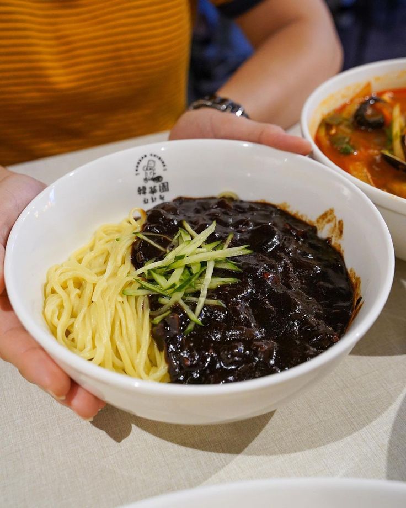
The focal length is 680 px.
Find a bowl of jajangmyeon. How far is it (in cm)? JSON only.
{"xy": [198, 278], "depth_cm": 38.0}
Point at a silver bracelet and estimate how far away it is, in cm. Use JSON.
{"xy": [219, 105], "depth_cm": 53.7}
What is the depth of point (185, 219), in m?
0.426
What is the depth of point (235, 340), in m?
0.348
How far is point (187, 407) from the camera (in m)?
0.314
